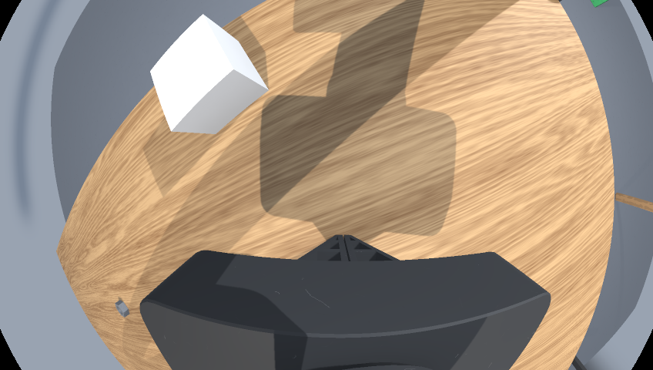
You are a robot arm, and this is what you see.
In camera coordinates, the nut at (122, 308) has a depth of 8 in.
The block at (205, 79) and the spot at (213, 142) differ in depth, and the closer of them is the block at (205, 79).
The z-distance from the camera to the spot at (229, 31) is 5 in.
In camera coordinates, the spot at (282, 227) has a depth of 6 in.
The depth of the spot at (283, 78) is 5 in.
